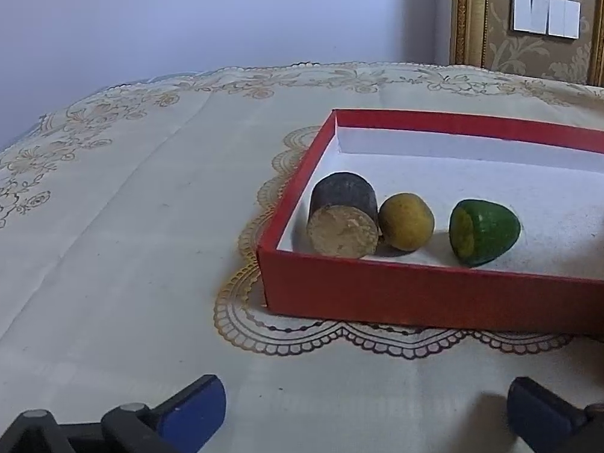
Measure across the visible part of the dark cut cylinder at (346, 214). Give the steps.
Actual size ~ 3.3 cm
Edges: (309, 211), (377, 218)
Apparent size = sqrt((377 - 309)**2 + (218 - 211)**2) = 68 px
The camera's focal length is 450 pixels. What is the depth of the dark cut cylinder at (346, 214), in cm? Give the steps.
Distance = focal length * actual size / apparent size = 450 * 3.3 / 68 = 21.8 cm
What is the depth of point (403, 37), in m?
0.87
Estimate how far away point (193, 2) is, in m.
0.75
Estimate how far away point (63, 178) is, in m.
0.32
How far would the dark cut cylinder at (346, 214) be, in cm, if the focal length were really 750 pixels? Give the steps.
Distance = focal length * actual size / apparent size = 750 * 3.3 / 68 = 36.4 cm
